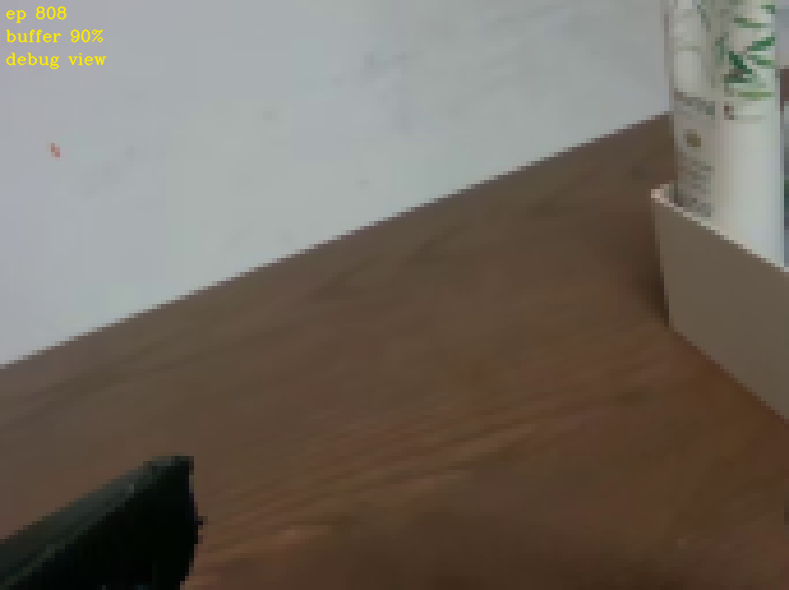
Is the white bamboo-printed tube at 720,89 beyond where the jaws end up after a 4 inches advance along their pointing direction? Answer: yes
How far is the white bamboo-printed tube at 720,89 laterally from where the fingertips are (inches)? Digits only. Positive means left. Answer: -3.9
